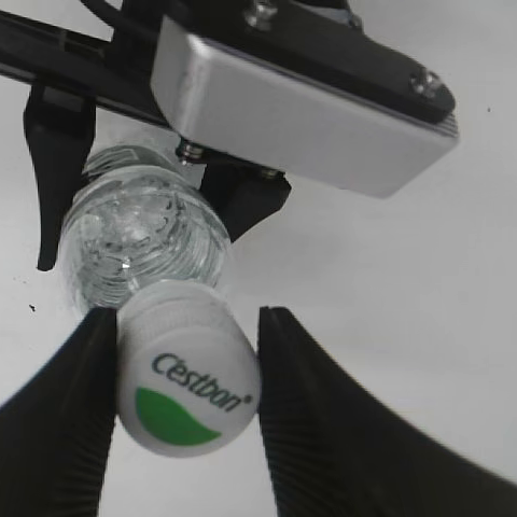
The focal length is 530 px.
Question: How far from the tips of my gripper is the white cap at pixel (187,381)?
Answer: roughly 18 mm

